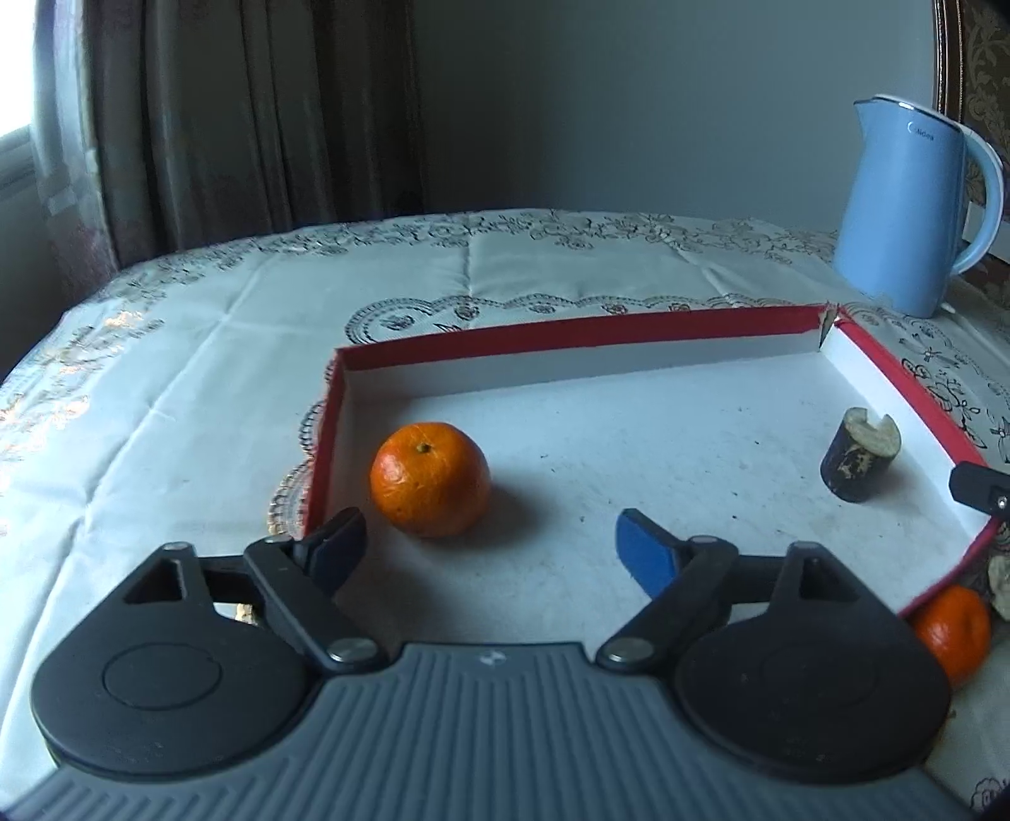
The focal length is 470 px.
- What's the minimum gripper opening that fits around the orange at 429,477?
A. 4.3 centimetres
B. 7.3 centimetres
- A
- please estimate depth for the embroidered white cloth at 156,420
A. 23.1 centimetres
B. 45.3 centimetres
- A
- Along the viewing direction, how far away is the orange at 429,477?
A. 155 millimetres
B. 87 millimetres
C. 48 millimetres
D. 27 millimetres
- A
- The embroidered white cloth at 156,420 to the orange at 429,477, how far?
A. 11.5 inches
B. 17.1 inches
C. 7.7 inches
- C
